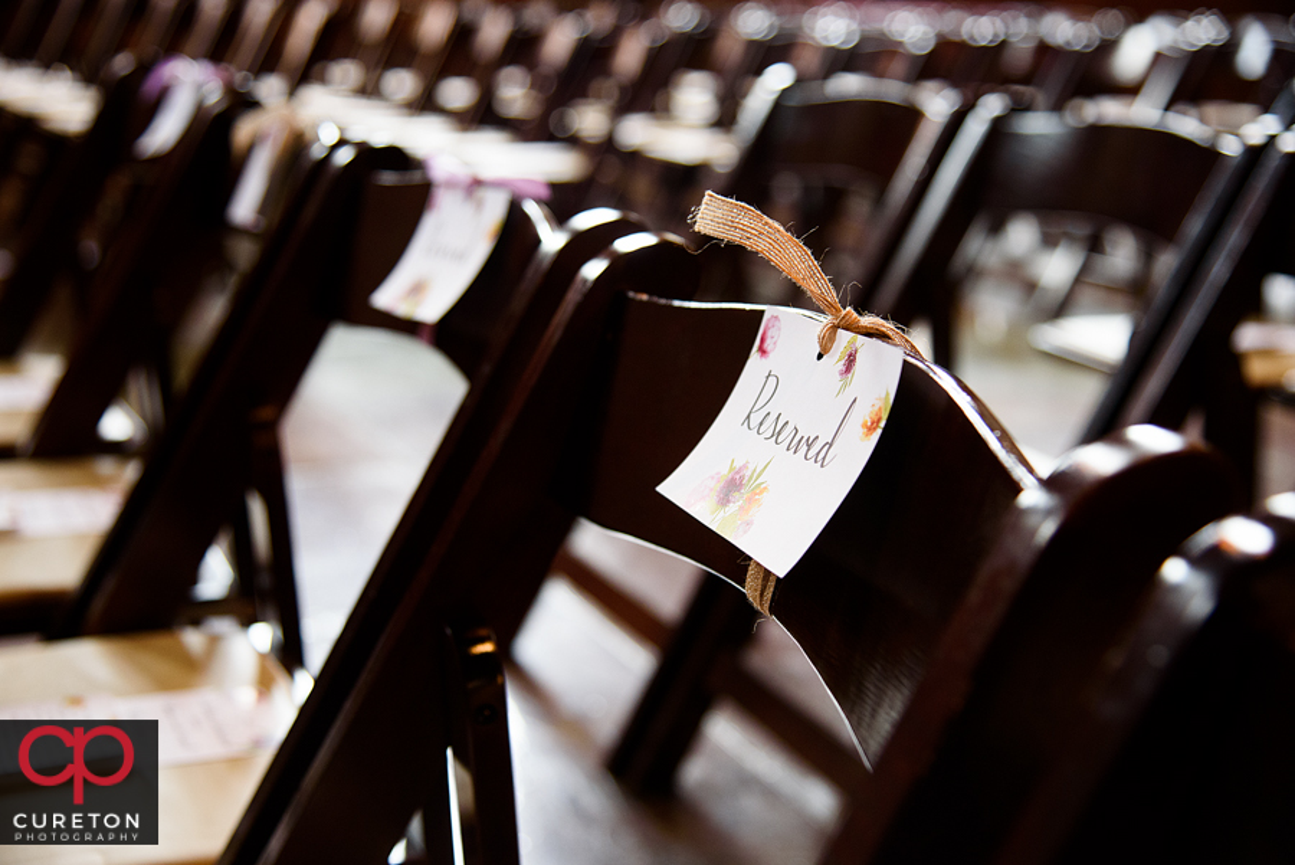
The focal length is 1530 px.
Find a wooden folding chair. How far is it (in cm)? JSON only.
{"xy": [825, 174], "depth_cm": 158.0}
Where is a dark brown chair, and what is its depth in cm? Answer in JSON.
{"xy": [612, 481], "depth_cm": 78.8}
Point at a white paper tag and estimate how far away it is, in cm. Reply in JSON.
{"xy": [787, 438], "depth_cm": 69.3}
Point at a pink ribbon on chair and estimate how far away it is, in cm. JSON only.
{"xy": [179, 74], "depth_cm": 161.0}
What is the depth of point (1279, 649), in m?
0.506
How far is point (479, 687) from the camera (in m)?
0.777
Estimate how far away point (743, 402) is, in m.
0.724
